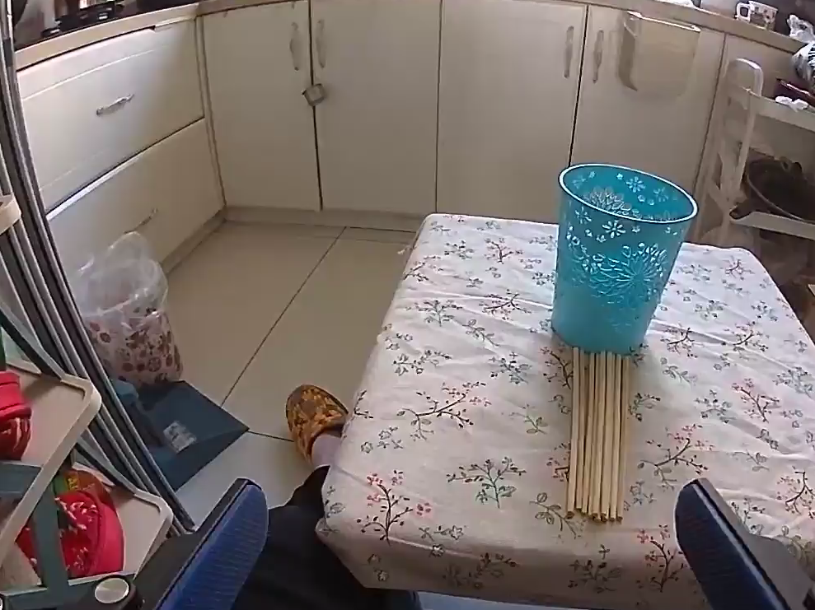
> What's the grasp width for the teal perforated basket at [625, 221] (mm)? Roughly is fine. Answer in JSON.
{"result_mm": 109}
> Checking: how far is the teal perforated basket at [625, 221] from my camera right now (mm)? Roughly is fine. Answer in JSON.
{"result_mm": 390}
